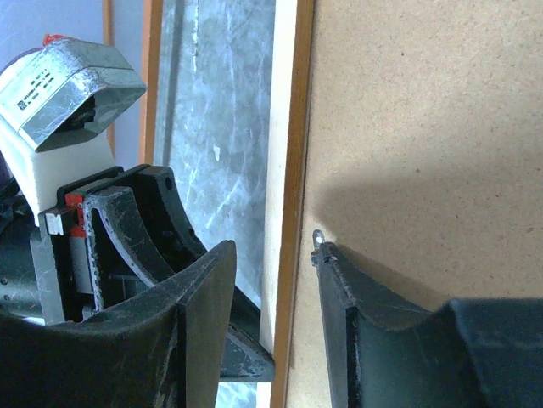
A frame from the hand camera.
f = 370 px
* **range to the spot at column 325, row 215:** 6.0 in.
* **the spot at column 181, row 139 camera range:** 12.7 in.
* **camera range to the spot at column 394, row 269:** 4.9 in.
* **straight-line distance the spot at column 325, row 215 to the spot at column 181, row 139:** 8.2 in.
